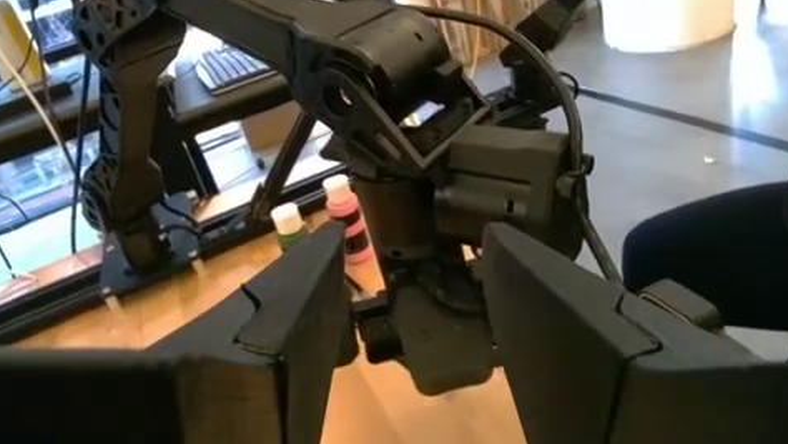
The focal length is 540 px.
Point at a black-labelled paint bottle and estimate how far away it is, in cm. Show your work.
Position in the image: (336, 182)
Endpoints: (330, 176), (364, 260)
Apparent size = sqrt((364 - 330)^2 + (260 - 176)^2) = 91 px
Real size: about 10.5 cm
Distance = focal length * real size / apparent size = 540 * 10.5 / 91 = 62.3 cm
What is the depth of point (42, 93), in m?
1.064
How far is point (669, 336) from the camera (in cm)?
6.2
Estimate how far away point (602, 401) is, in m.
0.062
